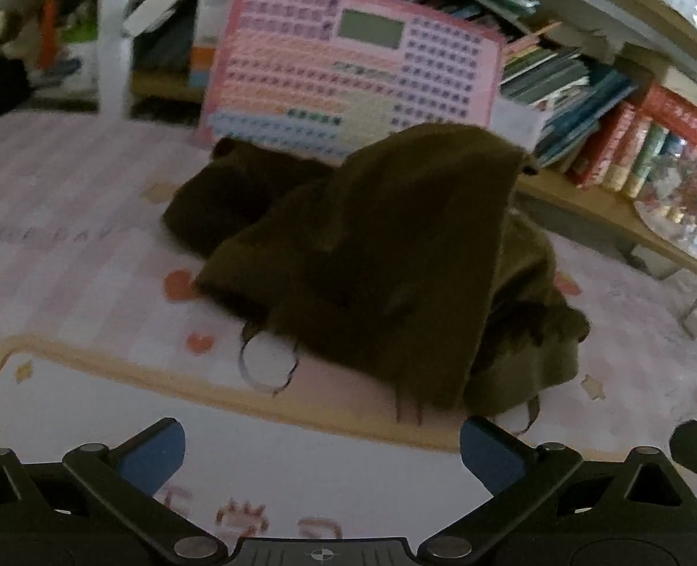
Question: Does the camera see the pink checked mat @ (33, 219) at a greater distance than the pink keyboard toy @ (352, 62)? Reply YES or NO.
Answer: NO

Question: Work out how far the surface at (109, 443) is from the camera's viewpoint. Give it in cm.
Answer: 18.3 centimetres

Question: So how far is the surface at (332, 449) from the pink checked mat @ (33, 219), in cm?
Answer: 30.4 centimetres

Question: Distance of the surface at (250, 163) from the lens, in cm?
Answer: 32.1 centimetres

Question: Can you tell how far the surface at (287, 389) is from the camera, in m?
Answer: 0.238 metres

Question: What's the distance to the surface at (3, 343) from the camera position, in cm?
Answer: 20.2 centimetres

